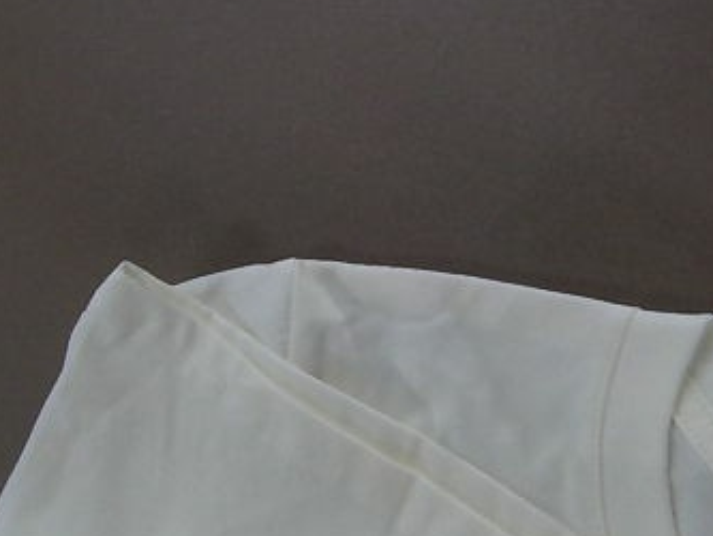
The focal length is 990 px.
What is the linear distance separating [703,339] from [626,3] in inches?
4.06

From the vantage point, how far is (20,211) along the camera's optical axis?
1.210 ft

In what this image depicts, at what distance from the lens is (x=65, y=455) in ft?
1.145

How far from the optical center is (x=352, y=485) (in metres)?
0.310

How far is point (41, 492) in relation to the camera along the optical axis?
35.2 cm

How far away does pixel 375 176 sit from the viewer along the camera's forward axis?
1.054 ft

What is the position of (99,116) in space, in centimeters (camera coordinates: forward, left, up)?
(35.9, 9.1, 5.4)

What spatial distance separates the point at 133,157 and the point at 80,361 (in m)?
0.073

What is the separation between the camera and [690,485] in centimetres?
27.3

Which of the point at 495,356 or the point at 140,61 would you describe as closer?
the point at 495,356

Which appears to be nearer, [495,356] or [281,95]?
[495,356]

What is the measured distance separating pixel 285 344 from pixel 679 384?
0.404 feet

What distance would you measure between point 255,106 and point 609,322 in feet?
0.454

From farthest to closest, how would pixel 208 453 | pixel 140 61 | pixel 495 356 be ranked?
1. pixel 140 61
2. pixel 208 453
3. pixel 495 356

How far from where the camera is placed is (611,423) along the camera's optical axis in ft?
0.927

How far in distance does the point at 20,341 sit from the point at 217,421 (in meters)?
0.087

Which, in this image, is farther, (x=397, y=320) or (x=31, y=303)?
(x=31, y=303)

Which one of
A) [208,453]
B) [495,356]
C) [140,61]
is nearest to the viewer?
[495,356]

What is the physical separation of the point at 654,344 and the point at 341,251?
0.104 meters

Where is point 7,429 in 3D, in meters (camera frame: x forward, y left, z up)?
(0.366, 0.127, -0.059)

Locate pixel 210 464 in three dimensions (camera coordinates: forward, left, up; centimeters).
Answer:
(33.2, 4.8, -6.5)

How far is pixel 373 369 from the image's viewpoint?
1.008 feet

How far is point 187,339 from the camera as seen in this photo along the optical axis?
335 mm
